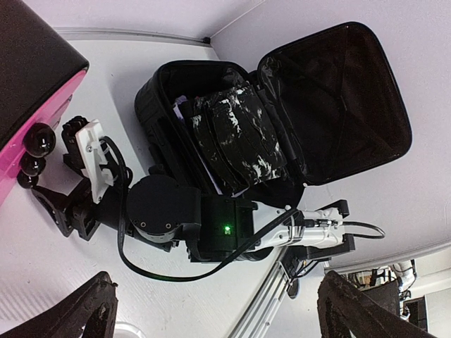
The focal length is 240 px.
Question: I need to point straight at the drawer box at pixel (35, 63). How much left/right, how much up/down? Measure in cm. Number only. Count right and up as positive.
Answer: [-15.6, +10.1]

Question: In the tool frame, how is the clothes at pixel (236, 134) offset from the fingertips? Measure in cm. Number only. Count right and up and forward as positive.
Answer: [+3.6, -6.5, +40.8]

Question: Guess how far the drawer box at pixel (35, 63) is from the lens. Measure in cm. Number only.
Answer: 15.1

